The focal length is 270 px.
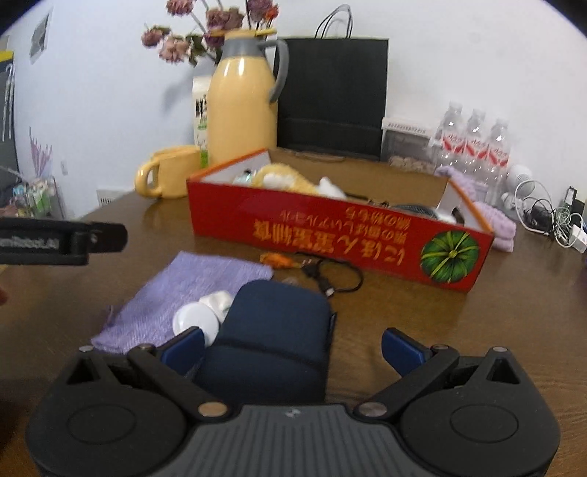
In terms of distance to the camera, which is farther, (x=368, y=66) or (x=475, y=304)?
(x=368, y=66)

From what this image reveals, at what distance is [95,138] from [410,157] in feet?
4.094

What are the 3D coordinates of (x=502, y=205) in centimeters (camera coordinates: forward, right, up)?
(51.6, 51.3, 14.7)

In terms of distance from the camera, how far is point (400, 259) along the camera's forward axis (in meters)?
0.246

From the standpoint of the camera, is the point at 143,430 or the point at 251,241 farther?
the point at 251,241

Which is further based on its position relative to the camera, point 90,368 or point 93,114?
point 93,114

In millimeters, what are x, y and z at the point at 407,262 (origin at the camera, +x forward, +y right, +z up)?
(245, 108, 3)

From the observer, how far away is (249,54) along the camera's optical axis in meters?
0.377

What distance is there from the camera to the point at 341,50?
1.390 feet

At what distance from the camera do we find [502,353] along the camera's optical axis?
72mm

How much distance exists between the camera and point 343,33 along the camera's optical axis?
474 millimetres

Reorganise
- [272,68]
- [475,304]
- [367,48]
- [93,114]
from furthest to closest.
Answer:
1. [93,114]
2. [272,68]
3. [367,48]
4. [475,304]

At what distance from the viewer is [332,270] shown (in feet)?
0.859

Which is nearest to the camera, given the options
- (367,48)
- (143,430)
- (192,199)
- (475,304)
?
(143,430)

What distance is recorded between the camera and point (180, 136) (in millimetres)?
763

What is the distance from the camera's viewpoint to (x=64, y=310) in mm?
189

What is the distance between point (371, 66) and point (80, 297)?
1.952ft

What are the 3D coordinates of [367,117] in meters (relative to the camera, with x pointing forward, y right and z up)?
(0.478, 0.146, 0.296)

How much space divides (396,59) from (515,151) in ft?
1.203

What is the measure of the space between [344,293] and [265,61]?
44.2 centimetres

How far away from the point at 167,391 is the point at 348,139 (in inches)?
22.08

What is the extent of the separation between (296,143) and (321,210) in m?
0.385

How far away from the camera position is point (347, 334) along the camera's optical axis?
197 millimetres
